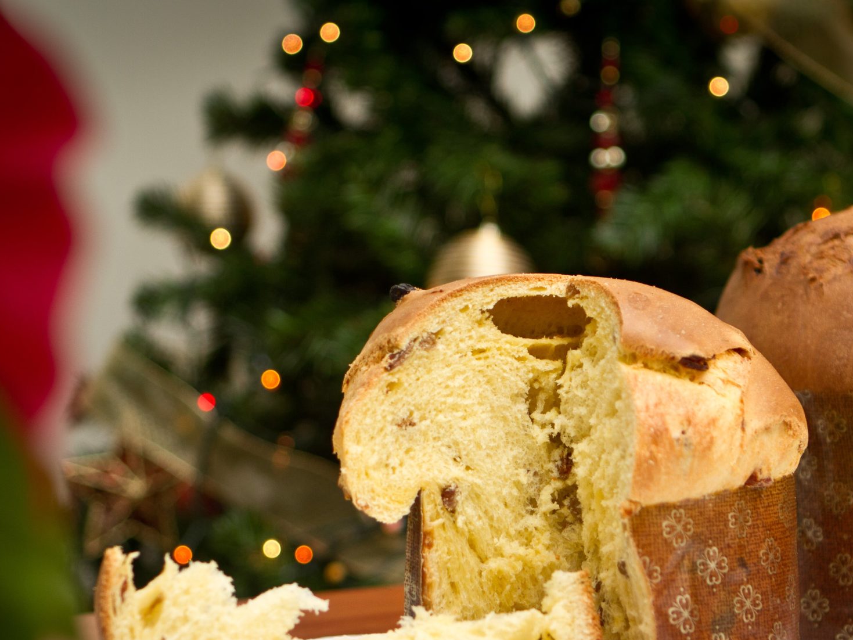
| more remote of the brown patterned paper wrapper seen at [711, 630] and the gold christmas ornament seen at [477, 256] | The gold christmas ornament |
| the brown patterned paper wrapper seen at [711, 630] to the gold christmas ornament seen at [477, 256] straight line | 37.3 centimeters |
